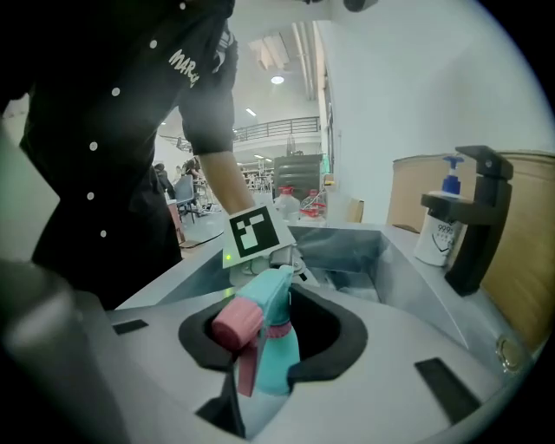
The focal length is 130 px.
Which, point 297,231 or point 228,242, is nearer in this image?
point 228,242

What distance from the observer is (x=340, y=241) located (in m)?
0.331

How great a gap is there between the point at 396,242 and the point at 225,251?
33.9cm

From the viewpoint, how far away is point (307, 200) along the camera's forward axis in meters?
1.213

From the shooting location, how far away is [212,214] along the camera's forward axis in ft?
9.369

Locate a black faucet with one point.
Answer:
(475, 218)

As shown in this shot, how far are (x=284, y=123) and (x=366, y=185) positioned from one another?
5.597 m

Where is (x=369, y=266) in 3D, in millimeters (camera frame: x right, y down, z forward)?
(265, 134, 309)

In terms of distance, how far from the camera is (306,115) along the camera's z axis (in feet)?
14.852

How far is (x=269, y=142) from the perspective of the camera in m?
5.154

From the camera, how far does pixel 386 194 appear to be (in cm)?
51.5

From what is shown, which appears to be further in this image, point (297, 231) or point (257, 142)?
point (257, 142)

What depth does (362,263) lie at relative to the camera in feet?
1.065

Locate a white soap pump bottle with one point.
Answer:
[435, 226]

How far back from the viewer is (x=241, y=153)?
5.479m

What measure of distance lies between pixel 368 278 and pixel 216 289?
1.271ft

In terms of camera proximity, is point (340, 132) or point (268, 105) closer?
point (340, 132)

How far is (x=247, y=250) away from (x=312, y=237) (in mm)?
233

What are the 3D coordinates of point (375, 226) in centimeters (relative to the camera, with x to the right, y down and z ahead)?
(27.9, 2.2, 31.1)
